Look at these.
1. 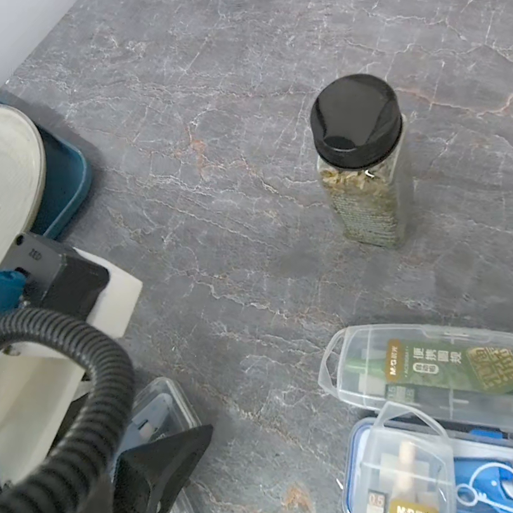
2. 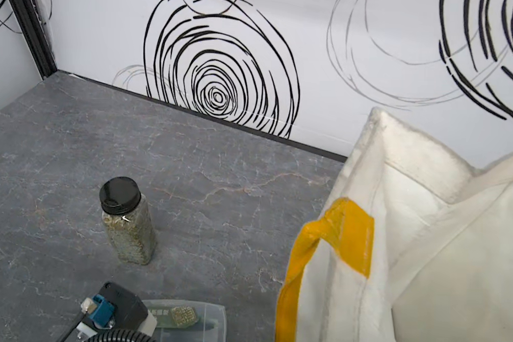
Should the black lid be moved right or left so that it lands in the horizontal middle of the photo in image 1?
Left.
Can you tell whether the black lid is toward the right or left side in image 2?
Left.
